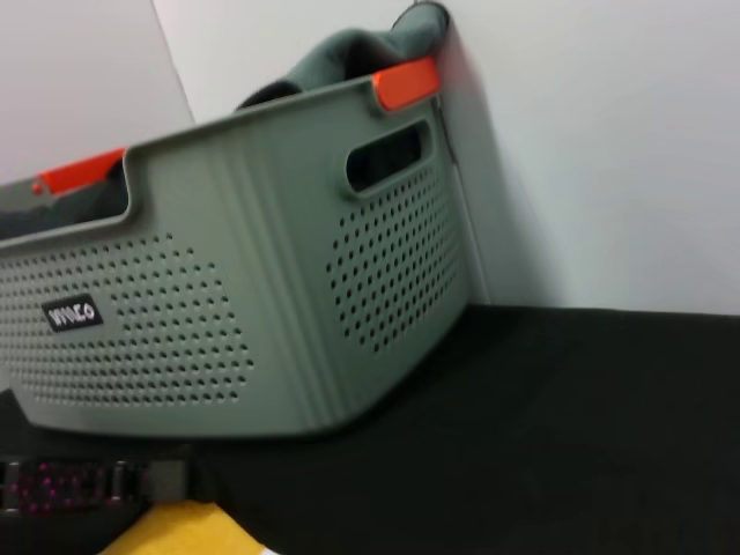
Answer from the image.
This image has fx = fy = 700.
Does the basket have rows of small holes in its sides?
Yes, it does.

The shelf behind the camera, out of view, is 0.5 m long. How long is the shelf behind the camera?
The shelf behind the camera is 0.5 m long.

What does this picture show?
A grey-green plastic basket with orange handle pieces and fabric inside sits on a black surface against a white wall, with a yellow item and a dark strip-like object in front.

Of the two, the storage box at pixel (231, 313) and point (540, 176), which one is farther back? Answer in JSON.
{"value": "point (540, 176)"}

I'd like to know the distance between the point at pixel (190, 534) and the white wall at pixel (602, 152). Answer in inches. Round it. Answer in JSON.
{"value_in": 12}

Depth of the point at pixel (190, 534) from the viewer (inches)? Round it. Answer in JSON.
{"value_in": 14}

